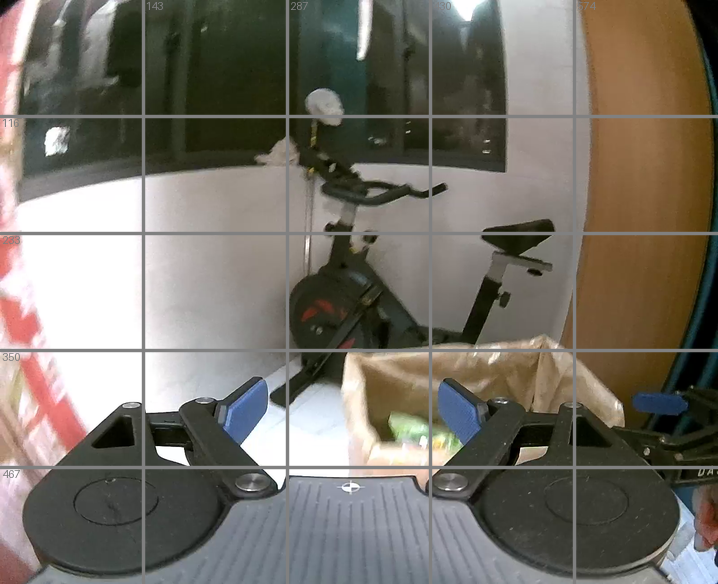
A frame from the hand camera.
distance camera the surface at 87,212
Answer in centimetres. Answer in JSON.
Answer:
{"estimate_cm": 75}
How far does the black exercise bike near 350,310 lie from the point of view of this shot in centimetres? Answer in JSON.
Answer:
{"estimate_cm": 130}
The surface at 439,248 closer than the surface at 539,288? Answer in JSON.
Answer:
{"estimate": false}
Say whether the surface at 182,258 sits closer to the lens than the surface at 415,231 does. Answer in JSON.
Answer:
{"estimate": true}
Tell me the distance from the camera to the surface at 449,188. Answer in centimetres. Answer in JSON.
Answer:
{"estimate_cm": 124}
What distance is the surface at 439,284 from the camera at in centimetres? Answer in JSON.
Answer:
{"estimate_cm": 138}
